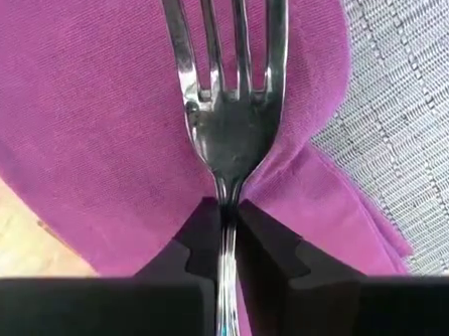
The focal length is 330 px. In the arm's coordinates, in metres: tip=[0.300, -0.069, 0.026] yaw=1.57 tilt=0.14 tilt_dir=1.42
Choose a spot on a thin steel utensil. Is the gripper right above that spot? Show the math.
Thin steel utensil: pixel (233, 116)
Spot straight below the gripper: (215, 179)
Error right in the picture ≈ 0.000 m
Error up in the picture ≈ 0.033 m
Picture right, in the arm's axes = (cos(yaw), sin(yaw)) = (cos(1.57), sin(1.57)) = (0.001, 1.000)
Picture up, in the arm's axes = (-sin(yaw), cos(yaw)) = (-1.000, 0.001)
Move = error right * picture right + error up * picture up = 0.000 * (0.001, 1.000) + 0.033 * (-1.000, 0.001) = (-0.033, 0.000) m
Target = tip + move = (0.300, -0.069) + (-0.033, 0.000) = (0.267, -0.069) m
Distance to move = sqrt((-0.033)^2 + 0.000^2) = 0.033 m
Lined up (within 0.02 m)? 0.033 >= 0.02, so no
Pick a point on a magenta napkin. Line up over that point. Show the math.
Magenta napkin: pixel (31, 53)
Spot straight below the gripper: (215, 179)
Error right in the picture ≈ -0.062 m
Error up in the picture ≈ 0.051 m
Picture right, in the arm's axes = (cos(yaw), sin(yaw)) = (cos(1.57), sin(1.57)) = (0.001, 1.000)
Picture up, in the arm's axes = (-sin(yaw), cos(yaw)) = (-1.000, 0.001)
Move = error right * picture right + error up * picture up = -0.062 * (0.001, 1.000) + 0.051 * (-1.000, 0.001) = (-0.051, -0.062) m
Target = tip + move = (0.300, -0.069) + (-0.051, -0.062) = (0.249, -0.131) m
Distance to move = sqrt((-0.051)^2 + (-0.062)^2) = 0.080 m
Lined up already (within 0.02 m)? 0.080 >= 0.02, so no
